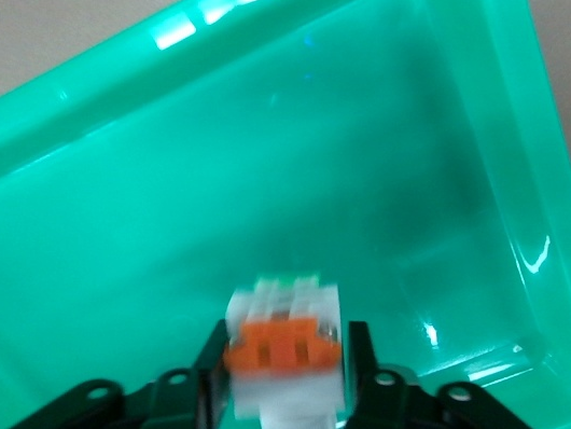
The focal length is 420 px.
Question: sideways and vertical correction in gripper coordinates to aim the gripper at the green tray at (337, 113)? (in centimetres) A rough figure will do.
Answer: Go 2 centimetres right and 9 centimetres up.

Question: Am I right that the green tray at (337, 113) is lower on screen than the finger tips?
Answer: No.

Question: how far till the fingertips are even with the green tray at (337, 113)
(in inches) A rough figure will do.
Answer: 1 inch or so.

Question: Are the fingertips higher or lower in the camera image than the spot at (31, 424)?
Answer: In the camera image, the fingertips appear higher than the spot at (31, 424).

